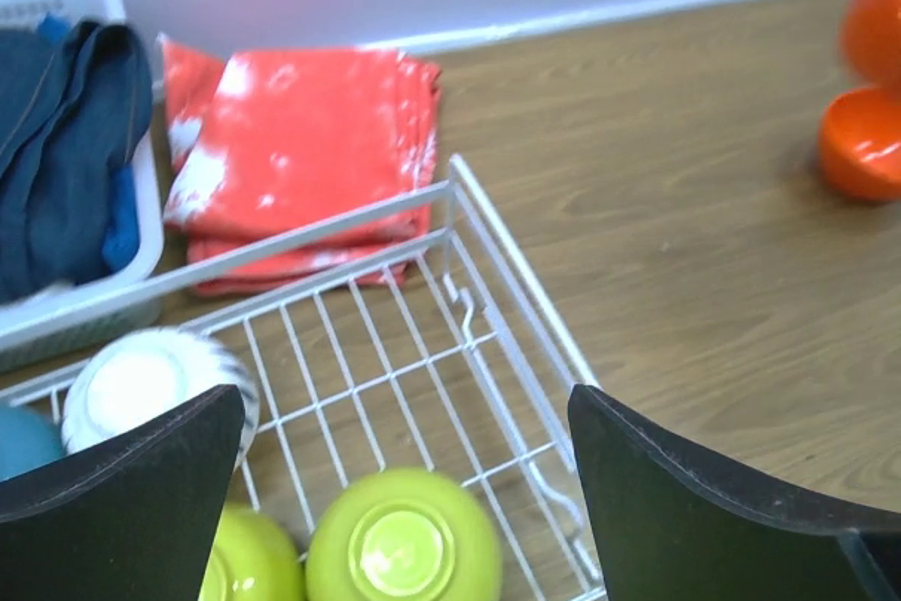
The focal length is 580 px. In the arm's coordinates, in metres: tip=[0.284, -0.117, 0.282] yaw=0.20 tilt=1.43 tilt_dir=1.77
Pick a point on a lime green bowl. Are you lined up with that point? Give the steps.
Lime green bowl: pixel (403, 561)
Spot straight below the gripper: (409, 535)
Gap right in the picture ≈ -0.002 m
Gap up in the picture ≈ -0.012 m
Picture right, in the arm's axes = (cos(yaw), sin(yaw)) = (cos(0.20), sin(0.20)) = (0.980, 0.199)
Picture up, in the arm's axes = (-sin(yaw), cos(yaw)) = (-0.199, 0.980)
Move = gap right × picture right + gap up × picture up = -0.002 × (0.980, 0.199) + (-0.012) × (-0.199, 0.980) = (0.000, -0.012) m
Goal = tip + move = (0.284, -0.117) + (0.000, -0.012) = (0.284, -0.129) m
Length of the move = √(0.000² + (-0.012)²) = 0.012 m
Lined up (within 0.02 m)? 0.012 < 0.02, so yes
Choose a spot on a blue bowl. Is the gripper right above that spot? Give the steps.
Blue bowl: pixel (0, 442)
Spot straight below the gripper: (409, 535)
Gap right in the picture ≈ -0.229 m
Gap up in the picture ≈ 0.050 m
Picture right, in the arm's axes = (cos(yaw), sin(yaw)) = (cos(0.20), sin(0.20)) = (0.980, 0.199)
Picture up, in the arm's axes = (-sin(yaw), cos(yaw)) = (-0.199, 0.980)
Move = gap right × picture right + gap up × picture up = -0.229 × (0.980, 0.199) + 0.050 × (-0.199, 0.980) = (-0.234, 0.003) m
Goal = tip + move = (0.284, -0.117) + (-0.234, 0.003) = (0.050, -0.114) m
Length of the move = √((-0.234)² + 0.003²) = 0.234 m
Lined up (within 0.02 m)? 0.234 ≥ 0.02, so no
